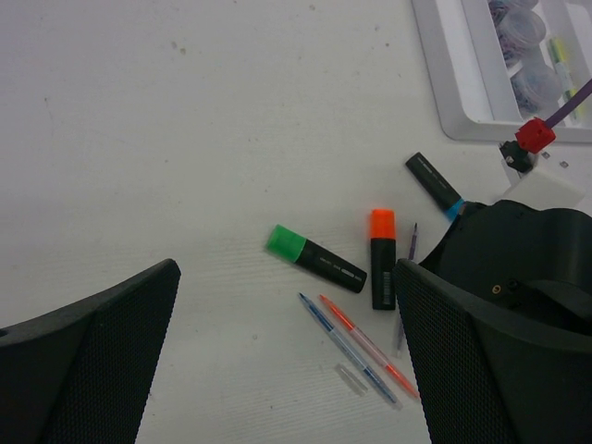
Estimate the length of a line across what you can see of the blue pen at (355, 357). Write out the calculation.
Physical size ≈ 14.5 cm
Opposite edges: (299, 295), (399, 407)
Size in pixels = √((399 - 299)² + (407 - 295)²) = 150 px
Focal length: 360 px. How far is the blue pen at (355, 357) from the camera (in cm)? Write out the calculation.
Distance from the camera = focal length × physical size / size in pixels = 360 × 14.5 / 150 = 34.8 cm
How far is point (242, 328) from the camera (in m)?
0.328
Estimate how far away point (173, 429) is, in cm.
29.3
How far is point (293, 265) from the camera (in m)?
0.357
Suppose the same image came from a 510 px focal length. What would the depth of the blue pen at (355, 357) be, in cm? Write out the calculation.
Distance from the camera = focal length × physical size / size in pixels = 510 × 14.5 / 150 = 49.3 cm
